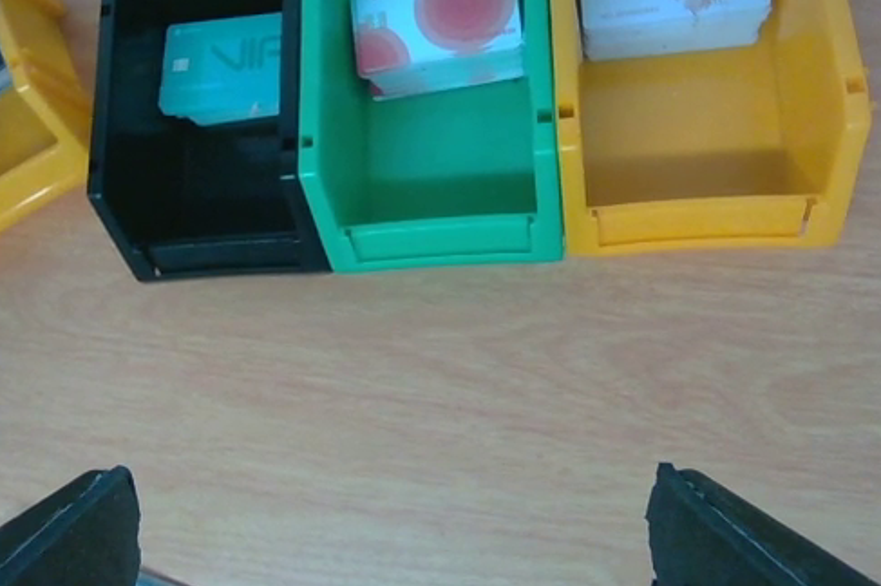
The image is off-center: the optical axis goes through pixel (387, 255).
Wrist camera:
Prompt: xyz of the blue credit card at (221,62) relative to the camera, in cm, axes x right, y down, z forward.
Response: -9.8, -11.4, 41.8

